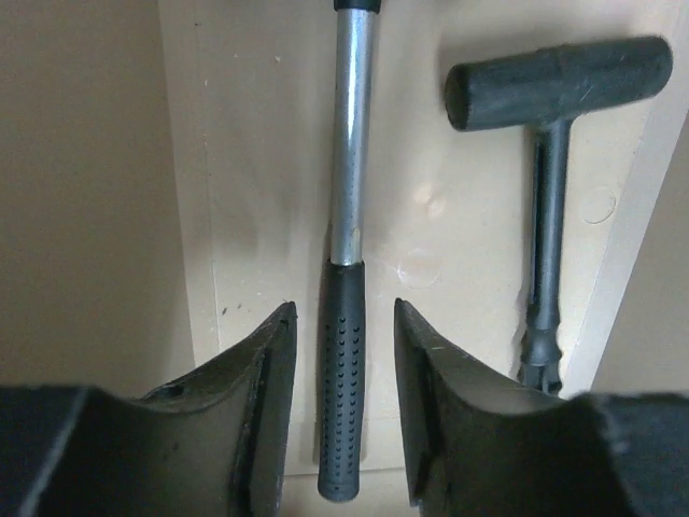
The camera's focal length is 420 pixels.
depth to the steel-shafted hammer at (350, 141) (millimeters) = 150
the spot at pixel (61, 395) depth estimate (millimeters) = 34
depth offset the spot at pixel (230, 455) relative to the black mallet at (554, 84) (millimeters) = -71
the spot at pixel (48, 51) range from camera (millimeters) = 136
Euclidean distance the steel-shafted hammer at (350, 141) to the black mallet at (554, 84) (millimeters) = 69
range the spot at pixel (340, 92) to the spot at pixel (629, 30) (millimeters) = 108
